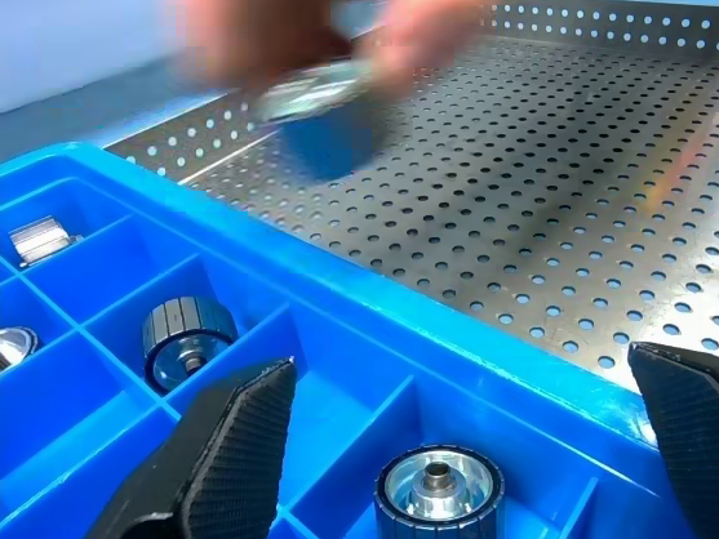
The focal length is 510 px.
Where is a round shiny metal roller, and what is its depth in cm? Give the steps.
Position in the image: (440, 494)
Opposite edges: (377, 519), (502, 519)
Apparent size = 502 - 377 = 125 px
Actual size ~ 3.3 cm
Distance = focal length * actual size / apparent size = 510 * 3.3 / 125 = 13.5 cm
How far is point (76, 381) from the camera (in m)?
0.191
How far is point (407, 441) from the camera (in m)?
0.161
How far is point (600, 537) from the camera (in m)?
0.136
